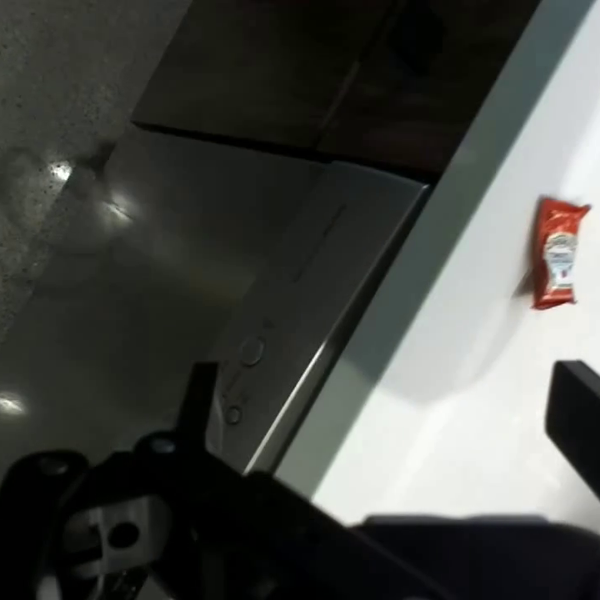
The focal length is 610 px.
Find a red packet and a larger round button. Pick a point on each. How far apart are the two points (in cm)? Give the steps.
Red packet: pixel (556, 253), depth ≈ 35.8 cm
Larger round button: pixel (252, 351), depth ≈ 40.8 cm
Offset across the image ≈ 19.0 cm
Depth offset = 40.8 - 35.8 = 5.0 cm
Total distance = sqrt(offset across the image^2 + depth offset^2) = sqrt(19.0^2 + 5.0^2) = 19.6 cm
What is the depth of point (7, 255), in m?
1.04
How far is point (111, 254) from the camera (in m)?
0.78
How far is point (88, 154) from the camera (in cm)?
104.7
